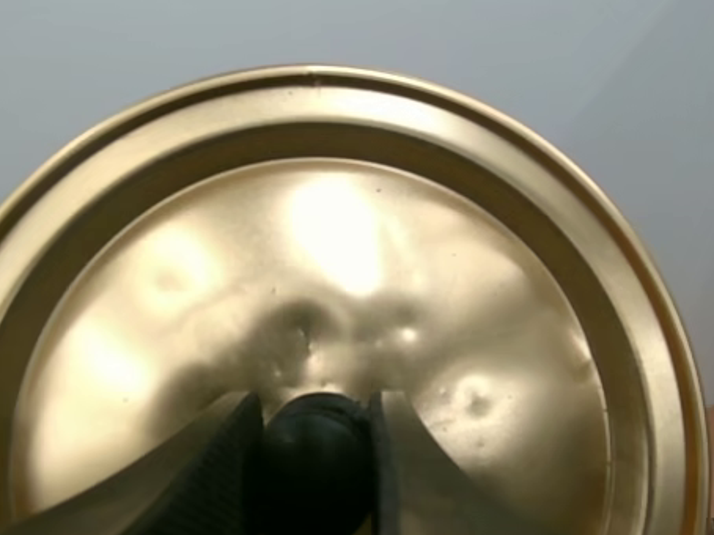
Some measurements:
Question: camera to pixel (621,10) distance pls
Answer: 48.9 cm

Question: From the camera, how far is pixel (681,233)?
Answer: 58.9 cm

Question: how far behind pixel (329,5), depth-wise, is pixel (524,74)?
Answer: 6.6 cm

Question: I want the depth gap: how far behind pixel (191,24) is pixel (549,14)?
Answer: 8.1 cm

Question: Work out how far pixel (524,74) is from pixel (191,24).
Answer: 25.4 cm

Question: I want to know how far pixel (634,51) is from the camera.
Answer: 50.6 cm

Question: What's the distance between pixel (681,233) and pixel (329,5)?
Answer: 40.8 cm

